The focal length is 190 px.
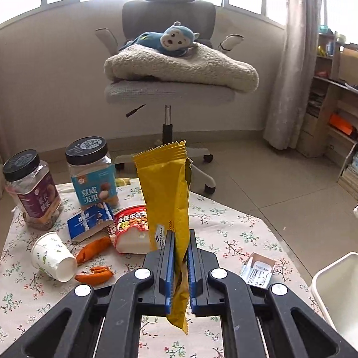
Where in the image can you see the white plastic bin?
[347, 298]

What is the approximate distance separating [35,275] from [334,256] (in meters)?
1.048

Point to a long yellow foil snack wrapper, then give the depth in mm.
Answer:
(167, 194), 112 mm

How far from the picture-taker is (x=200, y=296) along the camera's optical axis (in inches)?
2.40

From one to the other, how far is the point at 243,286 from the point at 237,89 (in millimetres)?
718

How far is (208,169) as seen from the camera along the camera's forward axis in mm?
1122

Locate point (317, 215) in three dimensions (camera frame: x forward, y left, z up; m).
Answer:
(0.823, -0.737, -0.181)

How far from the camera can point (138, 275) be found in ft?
0.229

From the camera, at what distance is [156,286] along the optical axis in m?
0.067

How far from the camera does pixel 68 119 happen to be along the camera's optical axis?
3.454 ft

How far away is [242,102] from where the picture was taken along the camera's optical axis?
1379 millimetres

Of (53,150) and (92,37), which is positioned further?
(53,150)

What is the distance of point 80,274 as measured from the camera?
11.33 inches

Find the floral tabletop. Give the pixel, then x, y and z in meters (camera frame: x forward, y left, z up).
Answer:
(38, 298), at (0.227, 0.257, -0.211)

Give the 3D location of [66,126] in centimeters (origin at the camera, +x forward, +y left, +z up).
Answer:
(107.1, 73.3, 34.9)

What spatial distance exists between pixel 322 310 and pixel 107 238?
441 mm

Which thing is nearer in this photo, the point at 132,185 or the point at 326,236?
the point at 132,185

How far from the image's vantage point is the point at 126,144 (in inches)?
50.46

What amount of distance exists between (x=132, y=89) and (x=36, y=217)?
46.7cm

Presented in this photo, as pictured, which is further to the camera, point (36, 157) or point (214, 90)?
point (214, 90)
